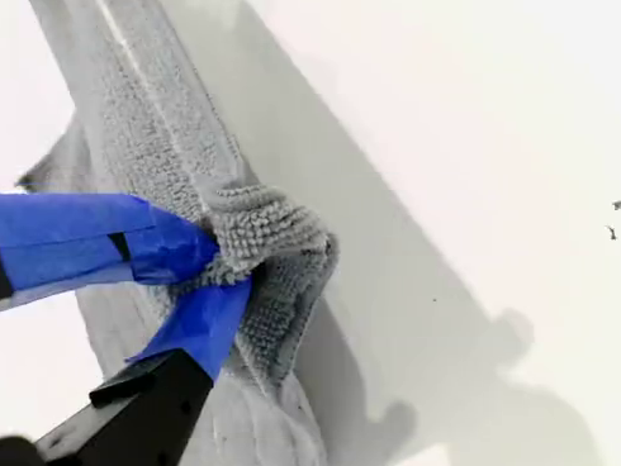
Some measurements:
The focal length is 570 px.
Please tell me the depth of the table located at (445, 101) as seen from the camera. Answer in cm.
Looks like 16.9 cm.
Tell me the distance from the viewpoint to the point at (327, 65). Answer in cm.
Close to 19.5 cm.
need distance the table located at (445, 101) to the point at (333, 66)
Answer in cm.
I get 4.4 cm.
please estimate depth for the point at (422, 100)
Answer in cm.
The depth is 17.4 cm.
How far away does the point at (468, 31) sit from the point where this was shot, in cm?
Roughly 16.5 cm from the viewpoint.
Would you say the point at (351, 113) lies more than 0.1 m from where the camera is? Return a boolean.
True
